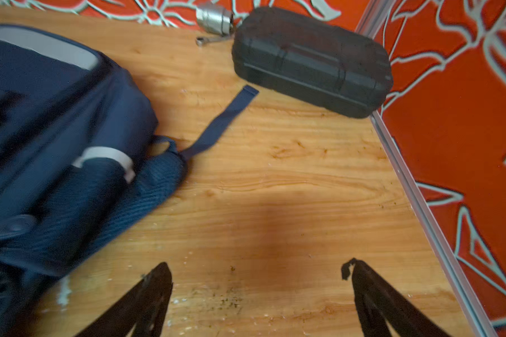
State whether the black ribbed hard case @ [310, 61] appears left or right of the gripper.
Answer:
right
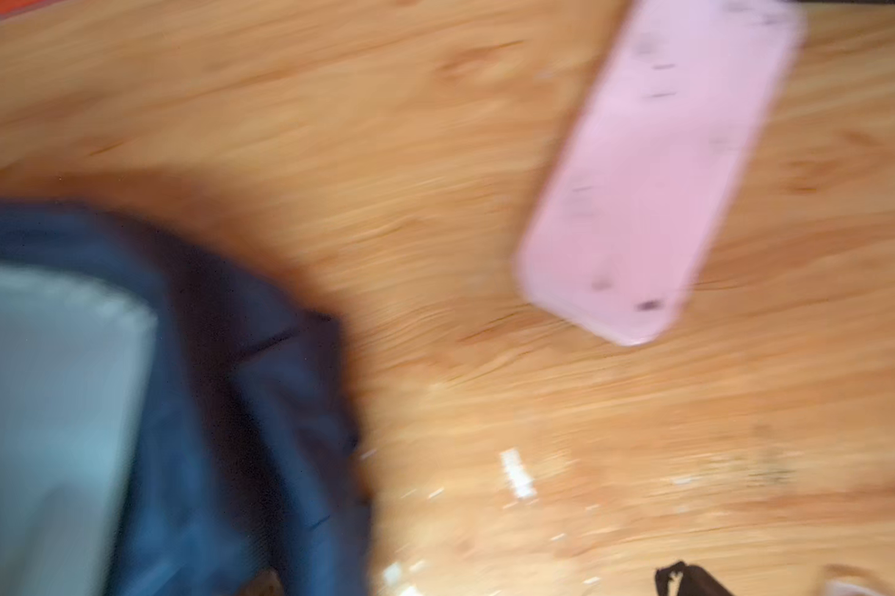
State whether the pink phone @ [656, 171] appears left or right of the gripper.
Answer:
right
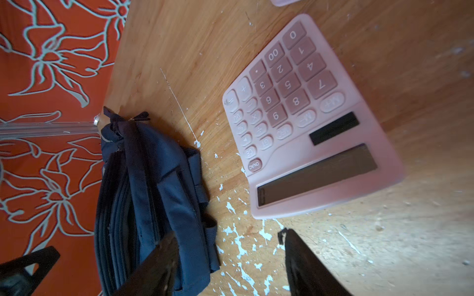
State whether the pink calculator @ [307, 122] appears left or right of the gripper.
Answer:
right
